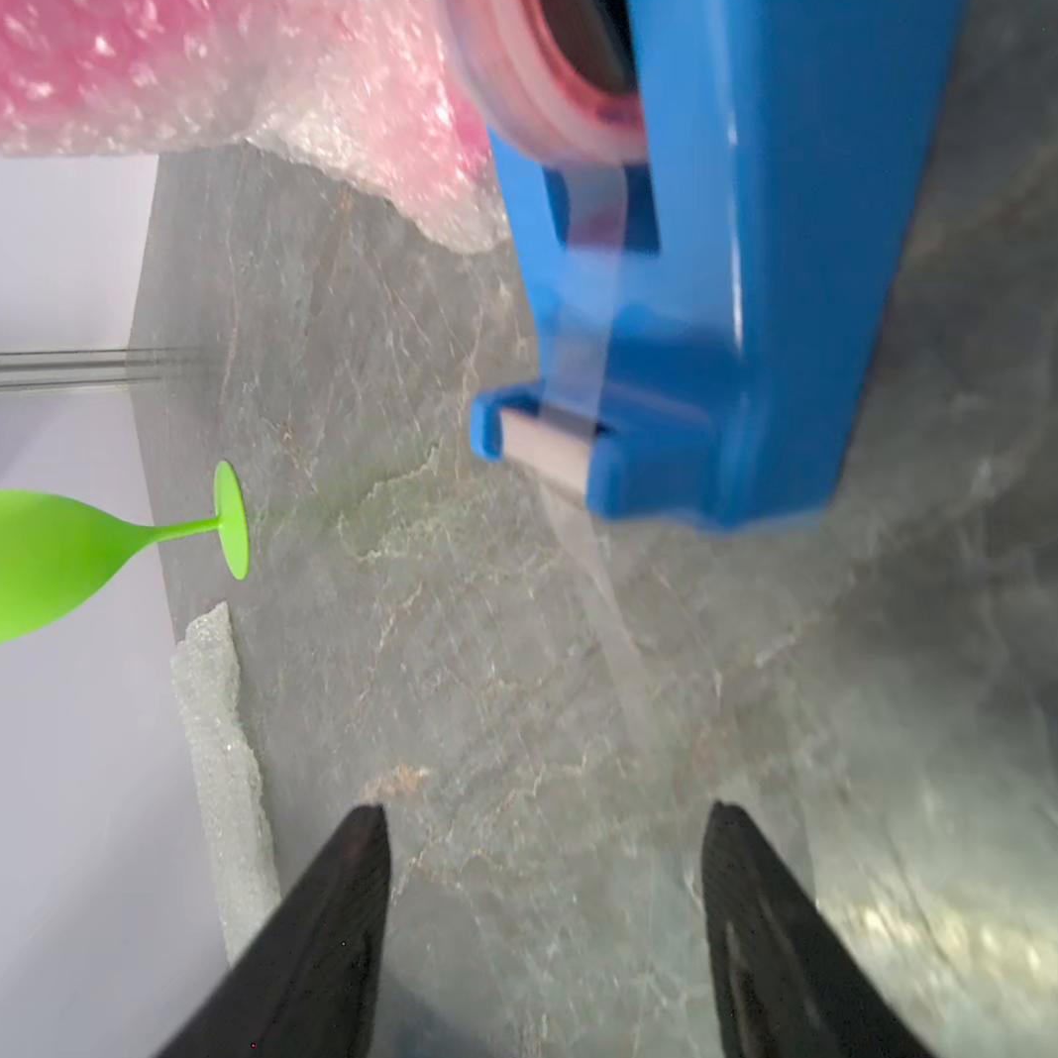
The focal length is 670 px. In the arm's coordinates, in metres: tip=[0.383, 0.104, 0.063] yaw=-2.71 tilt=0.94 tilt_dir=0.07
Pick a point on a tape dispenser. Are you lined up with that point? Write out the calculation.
Tape dispenser: at (744, 251)
Spot straight below the gripper: (768, 723)
Offset right in the picture ~ 0.015 m, ignoring height (the point only appears left of the landing spot because of the viewpoint)
Offset up in the picture ~ 0.077 m
Picture right, in the arm's axes = (cos(yaw), sin(yaw)) = (cos(-2.71), sin(-2.71)) = (-0.908, -0.418)
Picture up, in the arm's axes = (-sin(yaw), cos(yaw)) = (0.418, -0.908)
Move = offset right * picture right + offset up * picture up = 0.015 * (-0.908, -0.418) + 0.077 * (0.418, -0.908) = (0.019, -0.076) m
New position = tip + move = (0.383, 0.104) + (0.019, -0.076) = (0.402, 0.028) m
Distance to move = sqrt(0.019**2 + (-0.076)**2) = 0.078 m
Lined up (within 0.02 m)? 0.078 >= 0.02, so no
